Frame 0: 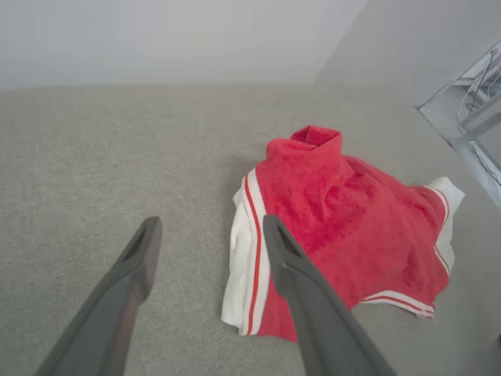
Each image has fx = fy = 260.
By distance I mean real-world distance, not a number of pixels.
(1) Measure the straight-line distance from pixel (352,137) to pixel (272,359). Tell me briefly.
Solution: Best guess: 33.7 cm.
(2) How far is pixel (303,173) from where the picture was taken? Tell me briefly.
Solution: Close to 23.7 cm.
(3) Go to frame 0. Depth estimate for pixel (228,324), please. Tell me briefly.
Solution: Maybe 21.8 cm.
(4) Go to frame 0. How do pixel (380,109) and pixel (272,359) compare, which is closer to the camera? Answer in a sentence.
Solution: I'd say pixel (272,359).
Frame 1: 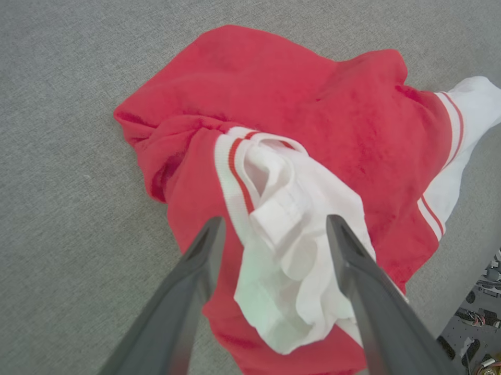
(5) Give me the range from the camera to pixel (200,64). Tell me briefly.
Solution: 16.5 cm, roughly.
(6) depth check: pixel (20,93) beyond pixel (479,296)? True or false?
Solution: false
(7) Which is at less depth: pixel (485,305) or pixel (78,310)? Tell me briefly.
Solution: Going with pixel (78,310).
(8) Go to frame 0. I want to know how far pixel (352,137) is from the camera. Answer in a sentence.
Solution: The camera is 42.7 cm from pixel (352,137).
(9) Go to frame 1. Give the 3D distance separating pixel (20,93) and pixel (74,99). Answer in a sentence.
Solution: The distance is about 3.7 cm.
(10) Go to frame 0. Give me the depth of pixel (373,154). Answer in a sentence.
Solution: Its depth is about 41.9 cm.
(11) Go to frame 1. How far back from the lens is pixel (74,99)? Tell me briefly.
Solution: 17.9 cm or so.
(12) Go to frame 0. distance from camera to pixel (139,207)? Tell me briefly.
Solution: Close to 23.5 cm.
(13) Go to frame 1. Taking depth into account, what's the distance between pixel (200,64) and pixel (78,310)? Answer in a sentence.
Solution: They're about 16.8 cm apart.
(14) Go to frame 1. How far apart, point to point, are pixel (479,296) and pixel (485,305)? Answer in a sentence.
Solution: That's roughly 2.2 cm.
